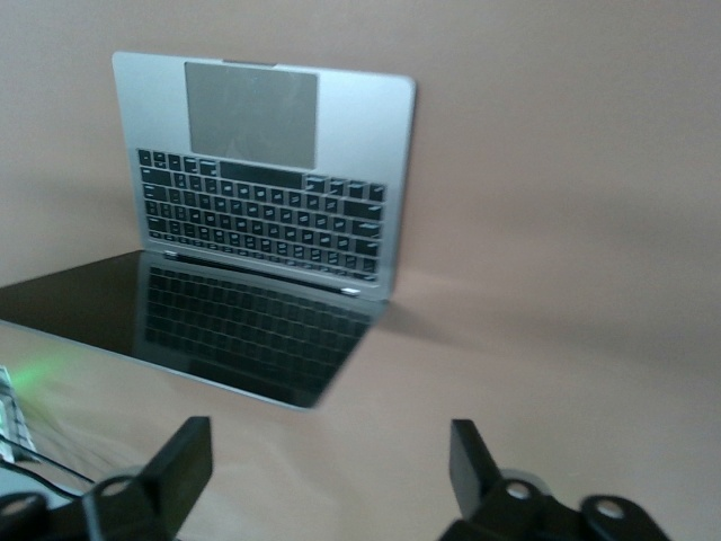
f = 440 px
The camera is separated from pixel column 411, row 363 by 47.5cm.
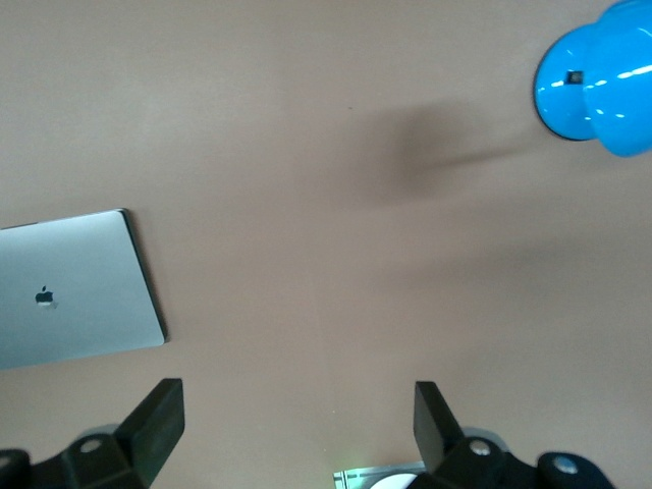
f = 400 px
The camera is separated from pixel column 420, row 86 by 50.7cm.
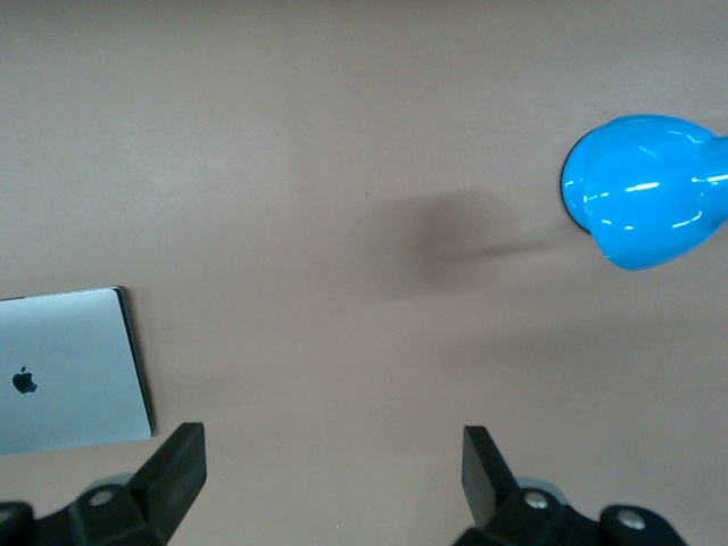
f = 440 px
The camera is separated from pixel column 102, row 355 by 57.2cm.
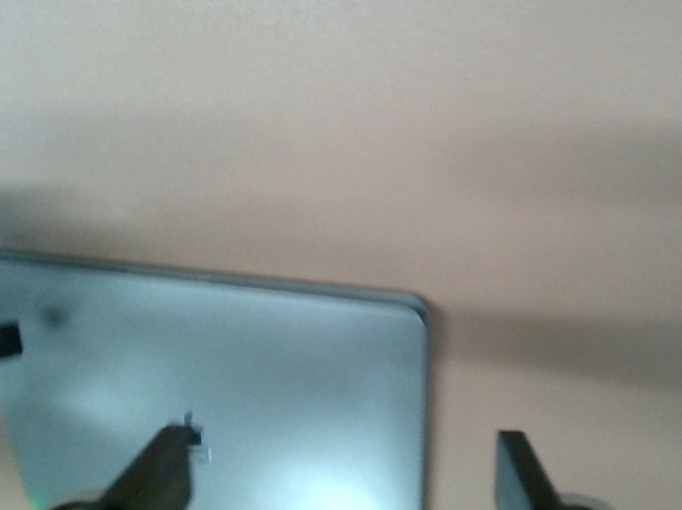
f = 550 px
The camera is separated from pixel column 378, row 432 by 31.5cm.
